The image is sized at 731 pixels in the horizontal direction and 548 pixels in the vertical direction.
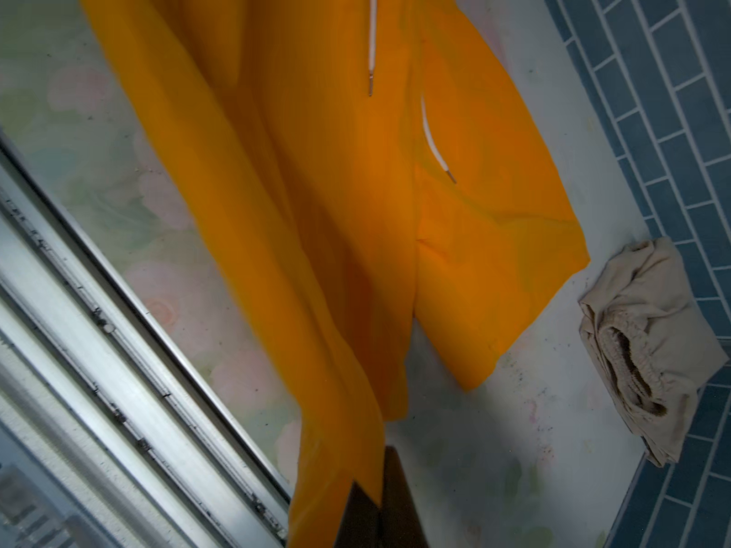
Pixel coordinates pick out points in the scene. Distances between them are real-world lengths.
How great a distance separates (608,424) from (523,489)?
204 mm

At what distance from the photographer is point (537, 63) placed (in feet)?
1.623

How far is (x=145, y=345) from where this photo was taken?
0.242 m

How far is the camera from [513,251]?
0.378 meters

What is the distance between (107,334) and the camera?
236 millimetres

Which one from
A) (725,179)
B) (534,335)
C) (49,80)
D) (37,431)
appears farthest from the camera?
(725,179)

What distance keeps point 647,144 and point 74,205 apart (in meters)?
0.788

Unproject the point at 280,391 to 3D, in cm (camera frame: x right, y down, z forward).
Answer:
(-7.6, 9.9, 27.6)

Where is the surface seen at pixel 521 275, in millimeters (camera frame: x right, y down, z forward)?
(197, 2, 384)

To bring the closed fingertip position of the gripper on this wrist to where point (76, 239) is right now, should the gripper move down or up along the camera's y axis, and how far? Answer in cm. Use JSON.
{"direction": "up", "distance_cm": 7.7}

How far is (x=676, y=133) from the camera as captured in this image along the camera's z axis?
1.640 ft

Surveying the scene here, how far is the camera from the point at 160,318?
24.9 cm

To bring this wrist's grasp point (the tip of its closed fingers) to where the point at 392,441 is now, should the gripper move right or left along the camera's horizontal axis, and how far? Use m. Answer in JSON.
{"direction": "right", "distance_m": 0.026}

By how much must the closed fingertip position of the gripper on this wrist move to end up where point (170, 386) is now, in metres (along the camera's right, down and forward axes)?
(-0.154, 0.030, 0.152)

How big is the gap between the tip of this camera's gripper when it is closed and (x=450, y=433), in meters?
0.290

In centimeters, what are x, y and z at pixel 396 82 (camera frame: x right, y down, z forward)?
(3.3, -18.3, 32.2)

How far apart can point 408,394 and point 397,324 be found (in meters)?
0.073

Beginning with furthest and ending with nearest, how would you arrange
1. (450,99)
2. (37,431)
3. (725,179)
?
(725,179) → (450,99) → (37,431)

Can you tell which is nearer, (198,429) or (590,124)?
(198,429)

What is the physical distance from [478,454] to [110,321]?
38.2cm

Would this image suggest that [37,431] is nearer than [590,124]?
Yes

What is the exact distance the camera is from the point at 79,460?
220mm

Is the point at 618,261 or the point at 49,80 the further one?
the point at 618,261

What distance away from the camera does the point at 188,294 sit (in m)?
0.258

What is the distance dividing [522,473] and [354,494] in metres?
0.410

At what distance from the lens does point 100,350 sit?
23.3 cm

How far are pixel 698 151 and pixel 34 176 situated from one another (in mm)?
828
